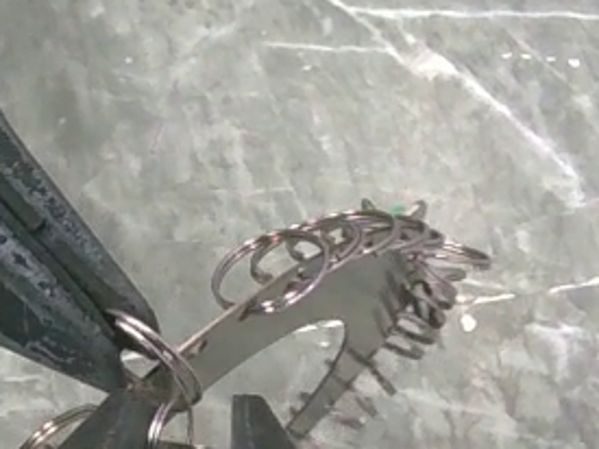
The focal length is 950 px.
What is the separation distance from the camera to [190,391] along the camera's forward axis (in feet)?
0.53

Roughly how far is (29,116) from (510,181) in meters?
0.23

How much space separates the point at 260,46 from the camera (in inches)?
18.24

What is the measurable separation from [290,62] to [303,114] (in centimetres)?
2.8

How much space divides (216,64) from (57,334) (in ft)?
1.09

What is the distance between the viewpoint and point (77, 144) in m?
0.46

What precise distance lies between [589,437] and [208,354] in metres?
0.26

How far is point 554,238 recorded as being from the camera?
41.5 centimetres

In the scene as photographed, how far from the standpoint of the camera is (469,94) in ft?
1.45

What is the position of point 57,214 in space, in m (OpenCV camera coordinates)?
(-0.038, -0.001, 0.144)

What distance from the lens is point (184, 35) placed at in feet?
1.55

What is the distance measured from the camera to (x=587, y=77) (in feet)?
1.43

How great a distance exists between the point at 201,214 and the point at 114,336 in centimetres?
29.0

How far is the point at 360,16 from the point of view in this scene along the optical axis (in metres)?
0.46

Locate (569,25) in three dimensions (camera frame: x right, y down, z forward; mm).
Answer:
(121, -89, 446)

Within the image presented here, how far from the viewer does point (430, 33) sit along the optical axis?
453 mm

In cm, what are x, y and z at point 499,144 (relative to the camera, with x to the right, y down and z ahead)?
(8.7, -3.4, 43.1)
